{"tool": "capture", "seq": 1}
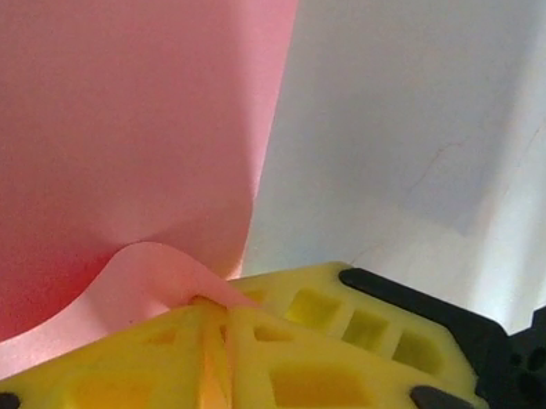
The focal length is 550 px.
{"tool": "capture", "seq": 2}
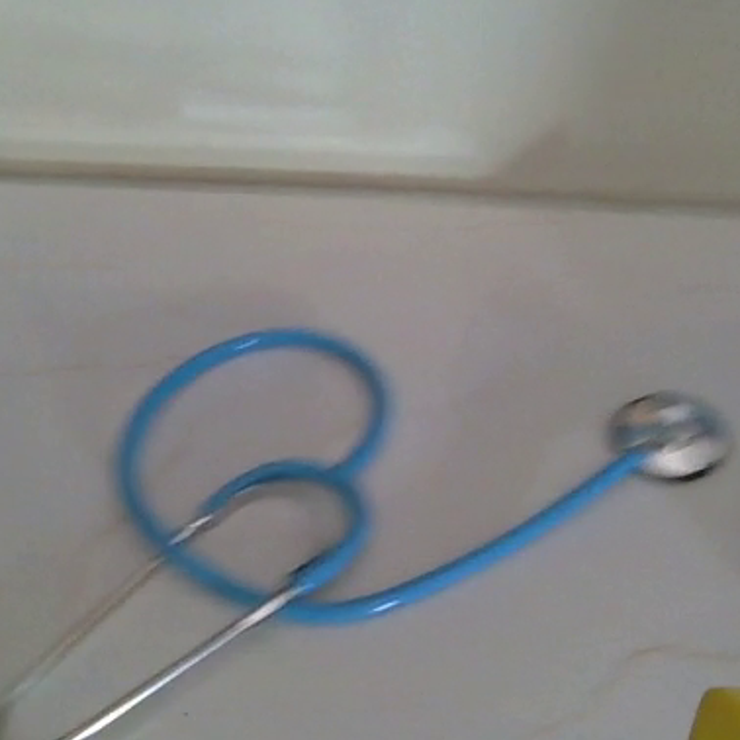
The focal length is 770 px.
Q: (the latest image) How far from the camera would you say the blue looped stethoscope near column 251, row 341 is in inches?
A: Roughly 15.8 inches from the viewpoint.
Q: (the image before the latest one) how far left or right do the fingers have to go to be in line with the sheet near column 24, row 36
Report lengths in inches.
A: My estimate is 1.2 inches to the left.
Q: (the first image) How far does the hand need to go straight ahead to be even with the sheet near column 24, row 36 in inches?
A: Approximately 0.7 inches.
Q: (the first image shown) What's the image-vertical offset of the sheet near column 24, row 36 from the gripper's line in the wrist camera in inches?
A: It's 1.9 inches up.
